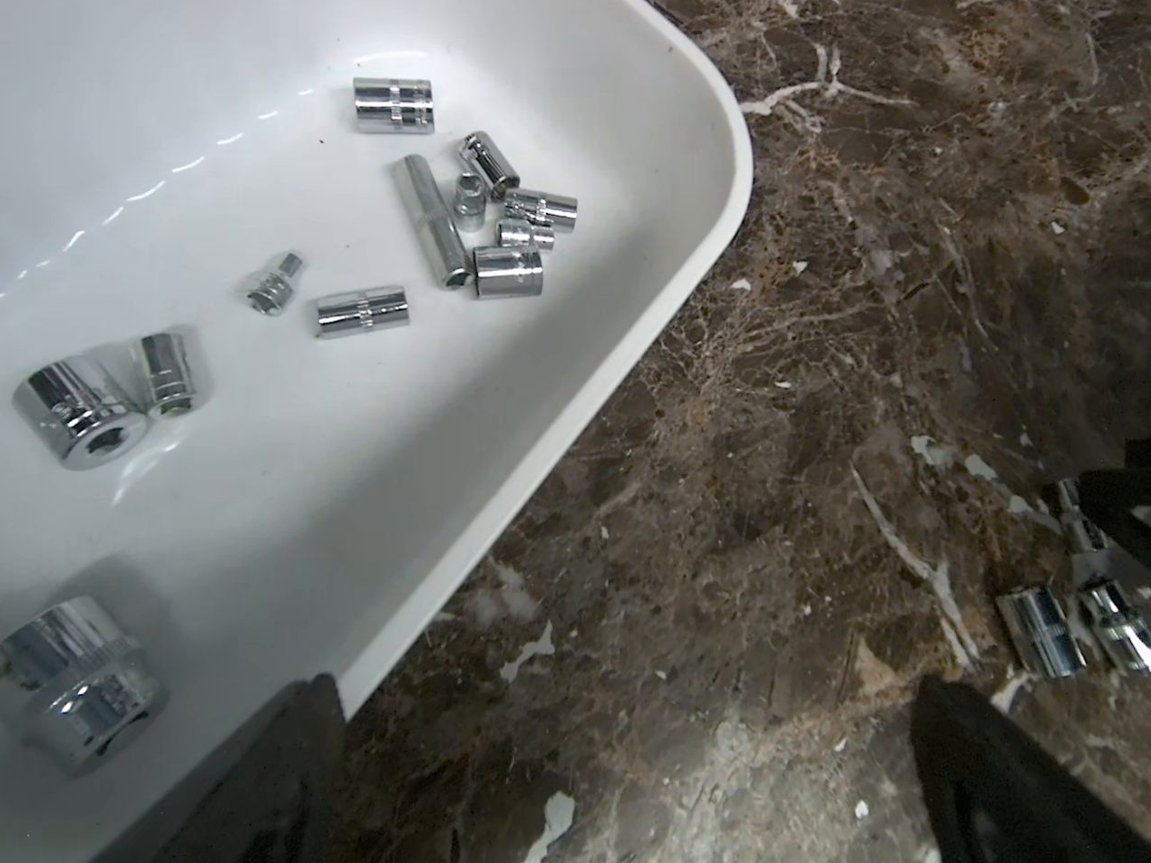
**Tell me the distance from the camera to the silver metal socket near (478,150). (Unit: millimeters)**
approximately 214 mm

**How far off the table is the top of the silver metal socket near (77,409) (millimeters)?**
approximately 19 mm

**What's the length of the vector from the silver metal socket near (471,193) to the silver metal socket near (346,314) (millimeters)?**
approximately 55 mm

